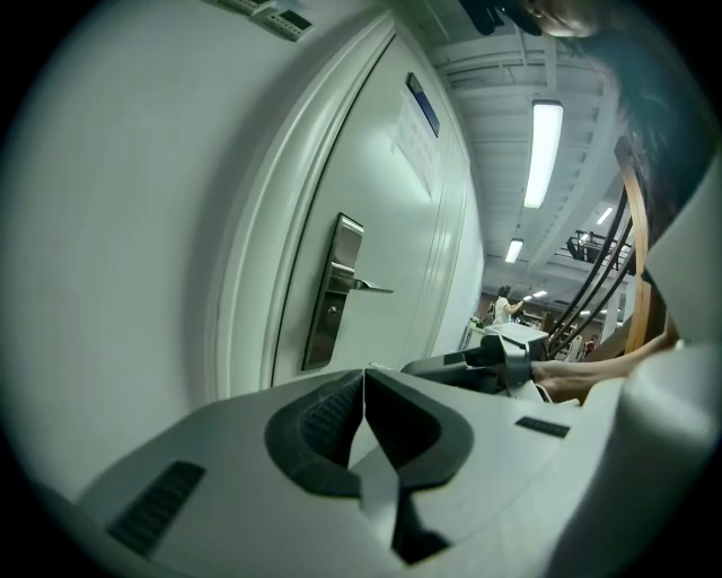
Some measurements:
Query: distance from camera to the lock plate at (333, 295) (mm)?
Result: ~329 mm
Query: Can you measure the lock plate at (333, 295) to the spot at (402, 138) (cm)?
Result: ~48.6 cm
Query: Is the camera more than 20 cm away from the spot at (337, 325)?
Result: yes
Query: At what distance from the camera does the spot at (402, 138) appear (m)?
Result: ~0.395 m
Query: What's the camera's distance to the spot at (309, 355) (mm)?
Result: ~318 mm
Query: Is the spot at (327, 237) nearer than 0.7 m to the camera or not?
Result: yes
